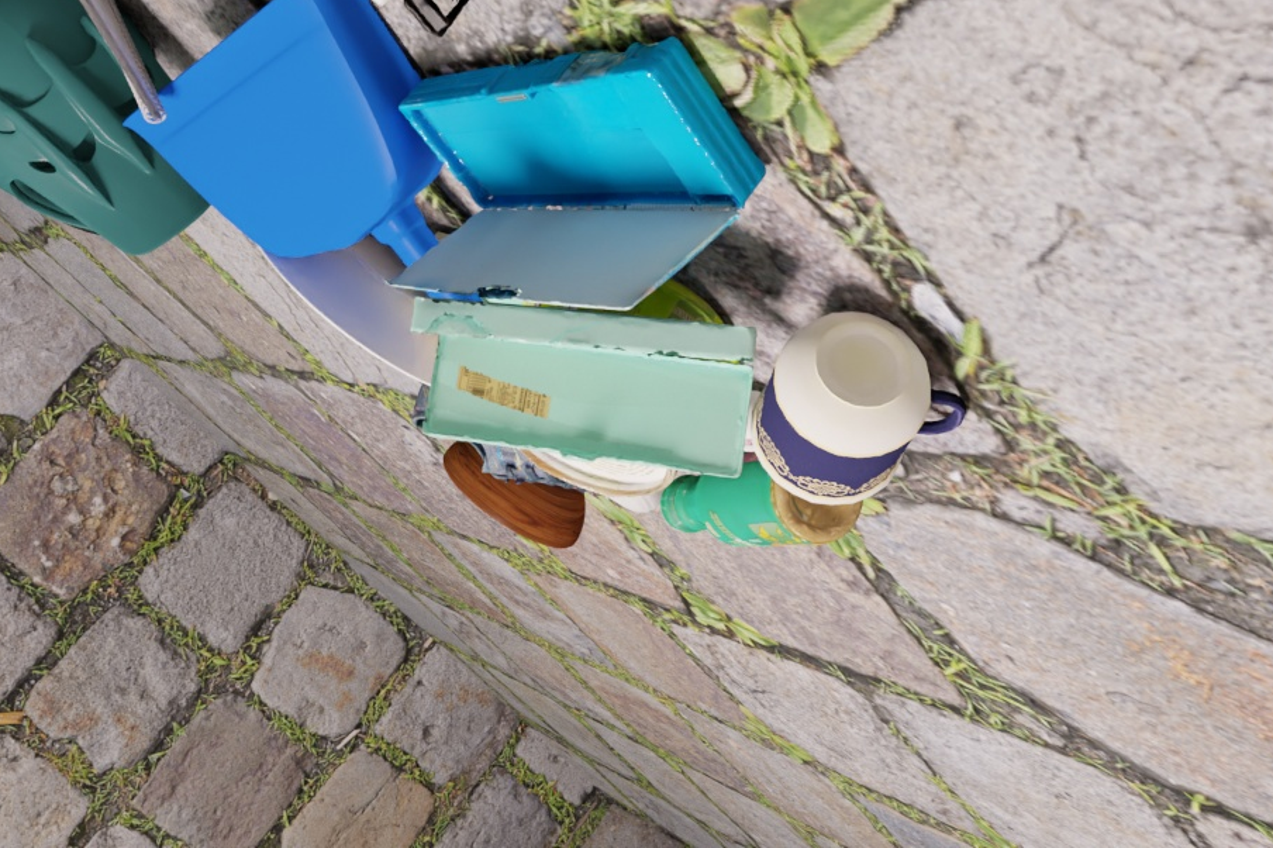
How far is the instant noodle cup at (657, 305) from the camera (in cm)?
82.0
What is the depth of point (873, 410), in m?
0.645
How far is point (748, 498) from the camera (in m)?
0.885
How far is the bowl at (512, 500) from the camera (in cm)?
119.5
